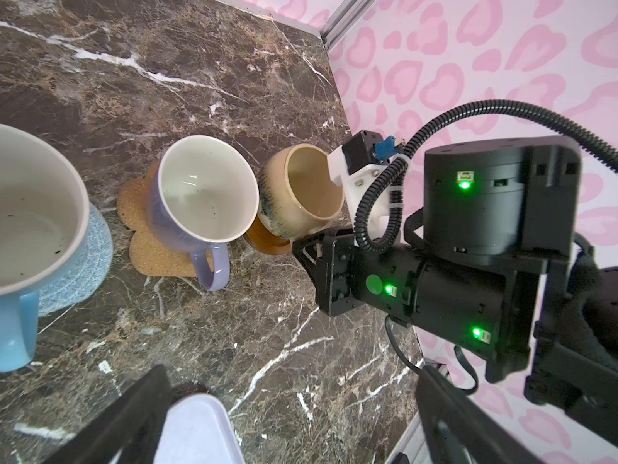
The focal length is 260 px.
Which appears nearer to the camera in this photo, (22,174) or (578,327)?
(578,327)

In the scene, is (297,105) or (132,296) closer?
(132,296)

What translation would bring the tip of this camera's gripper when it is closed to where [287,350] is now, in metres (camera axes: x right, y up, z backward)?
(-0.021, -0.092, -0.240)

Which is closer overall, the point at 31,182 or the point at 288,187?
the point at 31,182

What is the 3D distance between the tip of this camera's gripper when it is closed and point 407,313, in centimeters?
12.7

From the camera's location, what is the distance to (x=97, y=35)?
260mm

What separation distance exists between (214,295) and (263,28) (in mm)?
417

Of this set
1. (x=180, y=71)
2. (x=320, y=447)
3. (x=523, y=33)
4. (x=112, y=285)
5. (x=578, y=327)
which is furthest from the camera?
(x=523, y=33)

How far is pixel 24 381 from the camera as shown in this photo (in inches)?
7.03

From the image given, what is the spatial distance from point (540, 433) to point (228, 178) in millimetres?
677

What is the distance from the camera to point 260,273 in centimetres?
33.0

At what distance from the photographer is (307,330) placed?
1.185 ft

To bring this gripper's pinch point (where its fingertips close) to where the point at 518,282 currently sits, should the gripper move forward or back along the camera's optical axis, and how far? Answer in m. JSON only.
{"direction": "forward", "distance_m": 0.055}

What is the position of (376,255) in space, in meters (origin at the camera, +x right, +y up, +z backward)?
(0.053, -0.018, -0.214)

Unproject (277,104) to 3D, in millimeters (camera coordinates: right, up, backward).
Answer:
(-53, 191, -415)

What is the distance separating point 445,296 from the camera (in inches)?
6.79

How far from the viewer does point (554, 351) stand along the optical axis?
129 millimetres

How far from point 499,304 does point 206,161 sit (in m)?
0.243

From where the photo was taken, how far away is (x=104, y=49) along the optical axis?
26.2 centimetres

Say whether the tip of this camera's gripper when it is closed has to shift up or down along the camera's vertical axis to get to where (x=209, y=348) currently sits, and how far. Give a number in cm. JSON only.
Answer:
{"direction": "down", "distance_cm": 6.6}

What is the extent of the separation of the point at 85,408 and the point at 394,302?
25.9 cm

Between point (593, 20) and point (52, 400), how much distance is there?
0.696 meters

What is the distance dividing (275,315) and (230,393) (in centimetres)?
9.4

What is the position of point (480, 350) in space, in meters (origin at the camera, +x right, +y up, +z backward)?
(0.101, -0.065, -0.162)

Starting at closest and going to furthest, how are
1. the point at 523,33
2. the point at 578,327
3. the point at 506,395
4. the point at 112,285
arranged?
the point at 578,327, the point at 112,285, the point at 523,33, the point at 506,395

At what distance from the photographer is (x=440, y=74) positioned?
1.582ft

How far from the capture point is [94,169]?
0.769 ft
